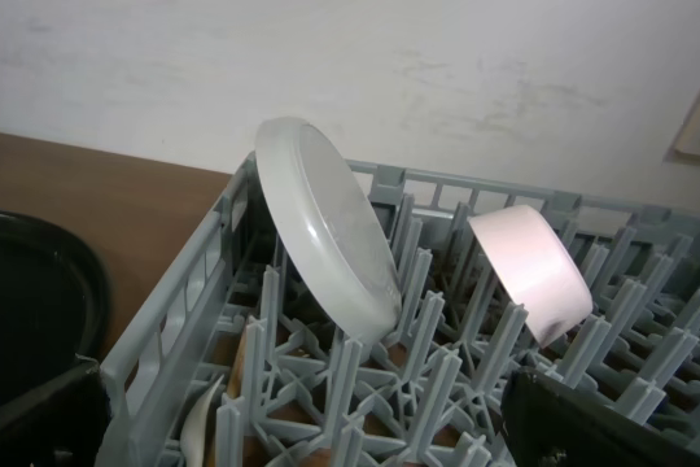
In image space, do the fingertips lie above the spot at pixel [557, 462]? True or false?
True
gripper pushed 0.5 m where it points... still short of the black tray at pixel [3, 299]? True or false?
False
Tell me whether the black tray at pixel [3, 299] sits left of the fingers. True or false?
True
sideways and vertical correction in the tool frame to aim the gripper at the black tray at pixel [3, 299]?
Left by 0.256 m and down by 0.125 m
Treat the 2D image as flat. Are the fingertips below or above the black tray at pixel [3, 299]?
Below
